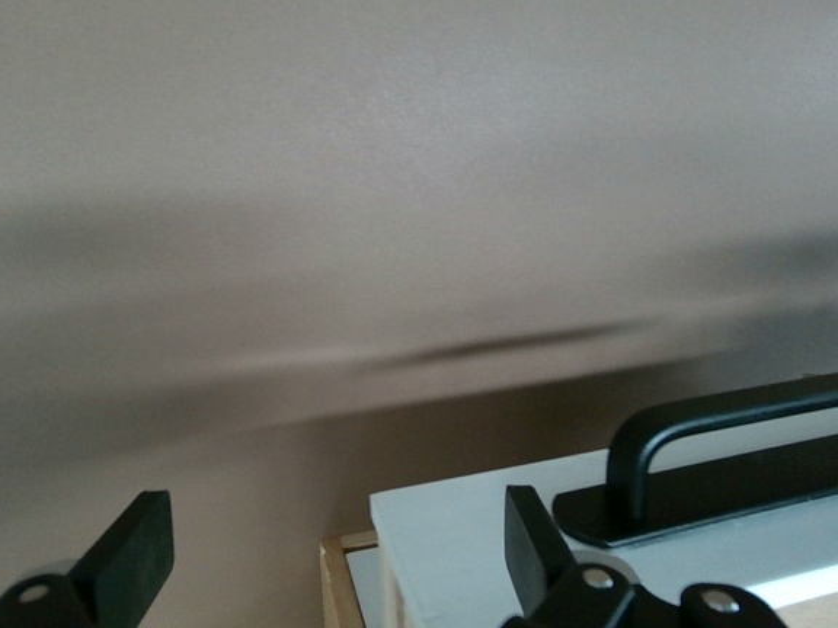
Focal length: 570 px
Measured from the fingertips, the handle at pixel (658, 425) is 11.0 centimetres away.
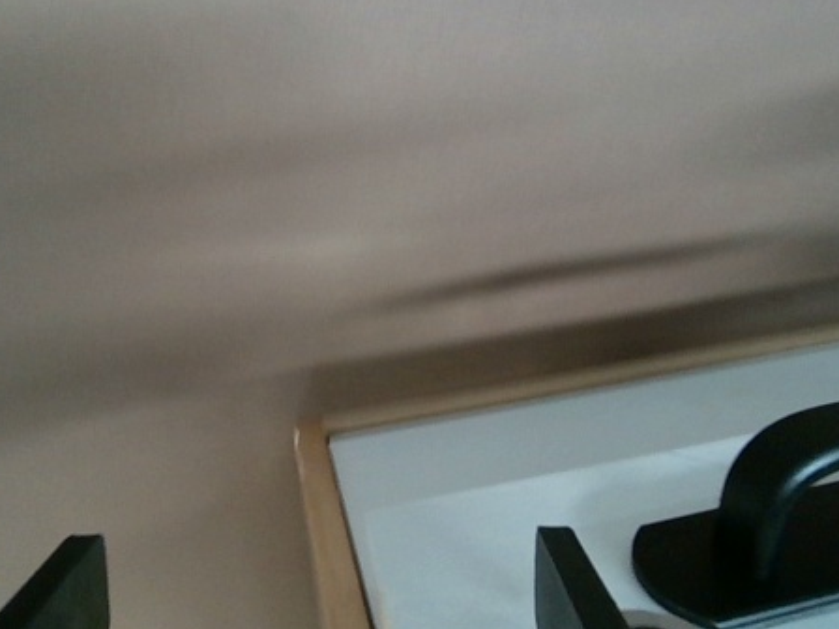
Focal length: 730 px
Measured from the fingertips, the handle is 14.3 centimetres away.
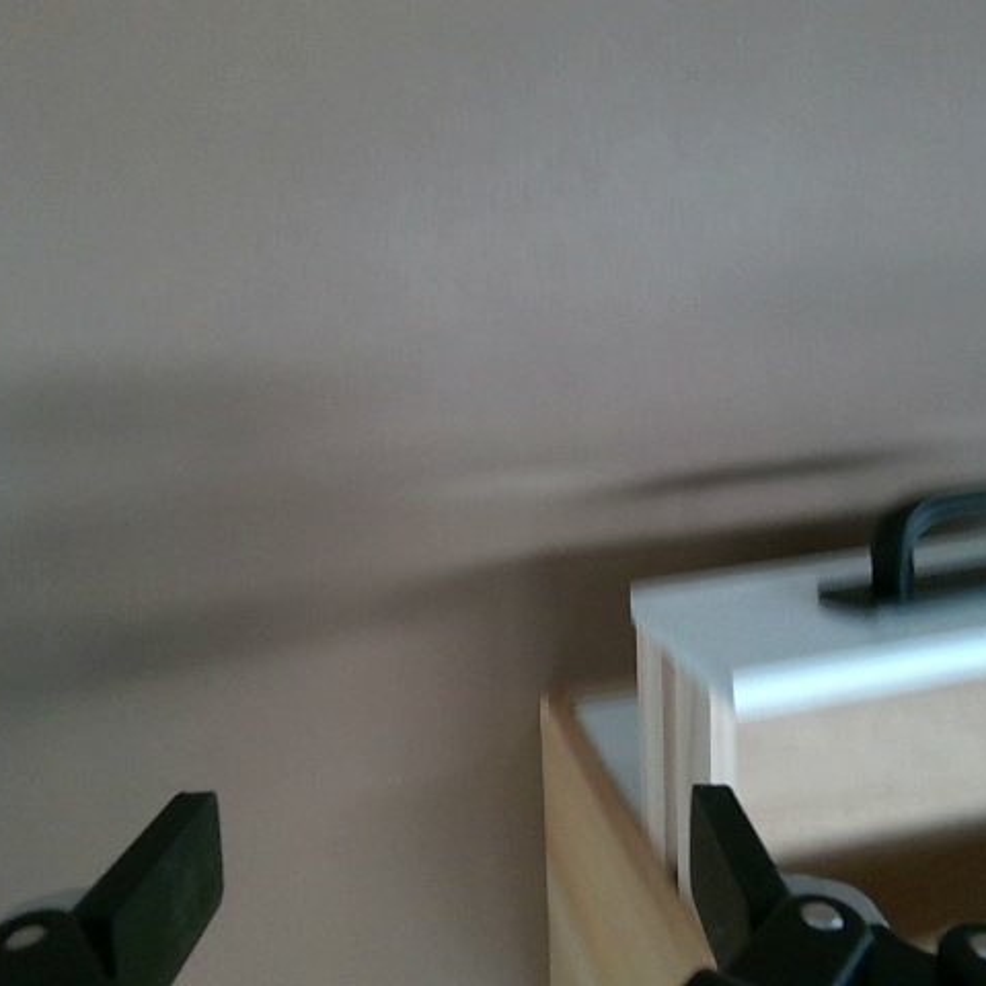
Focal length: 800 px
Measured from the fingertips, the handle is 18.1 centimetres away.
